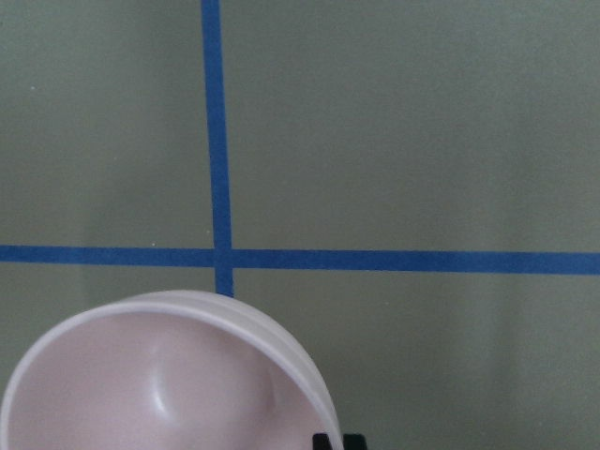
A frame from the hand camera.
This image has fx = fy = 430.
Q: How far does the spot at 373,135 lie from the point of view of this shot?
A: I'd estimate 209 millimeters.
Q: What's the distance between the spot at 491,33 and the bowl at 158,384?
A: About 224 millimeters, straight-line.
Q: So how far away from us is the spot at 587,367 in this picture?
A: Its depth is about 196 millimeters.
